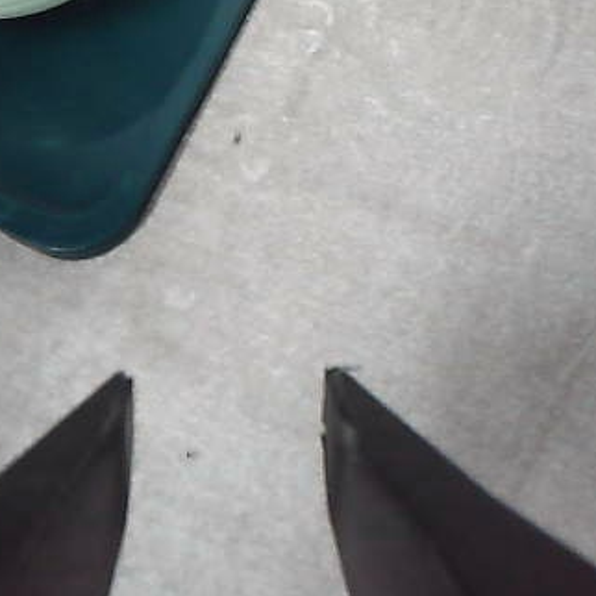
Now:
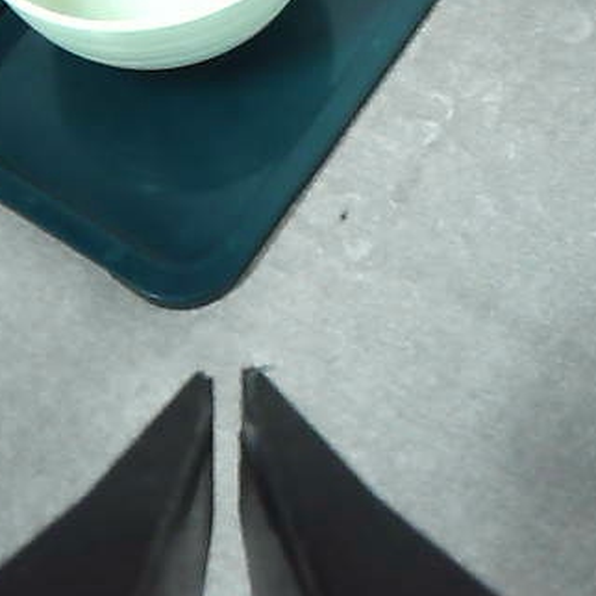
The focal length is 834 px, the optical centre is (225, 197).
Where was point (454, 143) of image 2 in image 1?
[337, 48]
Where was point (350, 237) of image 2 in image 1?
[247, 159]
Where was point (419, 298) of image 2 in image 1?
[321, 209]
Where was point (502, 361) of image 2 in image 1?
[409, 257]
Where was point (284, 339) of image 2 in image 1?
[192, 271]
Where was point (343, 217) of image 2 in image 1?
[237, 140]
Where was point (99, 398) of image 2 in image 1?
[13, 362]
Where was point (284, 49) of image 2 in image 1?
out of view
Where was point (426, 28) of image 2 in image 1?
out of view
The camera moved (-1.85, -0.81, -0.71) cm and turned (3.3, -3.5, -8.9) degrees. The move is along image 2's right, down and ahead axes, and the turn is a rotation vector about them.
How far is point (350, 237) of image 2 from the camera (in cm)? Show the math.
Same point in image 1: (247, 159)
Lens distortion: small
Without the rotation = (247, 159) rotated by (-3.3, 3.5, 8.9) degrees = (300, 215)
Disparity in x = 300 - 350 = -50 px
Pixels from centre = 300 - 225 = 75 px
Depth = (focal length * move right - pixels from centre * move ahead) / disparity = (834 * (-1.85) - 75 * (-0.71)) / (-50) = (-1542.9 - (-53.25)) / (-50) = -1489.65 / (-50) = 29.8 cm
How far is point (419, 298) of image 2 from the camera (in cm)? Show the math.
Same point in image 1: (321, 209)
Lens distortion: small
Without the rotation = (321, 209) rotated by (-3.3, 3.5, 8.9) degrees = (366, 276)
Disparity in x = 366 - 419 = -53 px
Pixels from centre = 366 - 225 = 141 px
Depth = (focal length * move right - pixels from centre * move ahead) / disparity = (834 * (-1.85) - 141 * (-0.71)) / (-53) = (-1542.9 - (-100.11)) / (-53) = -1442.79 / (-53) = 27.2 cm
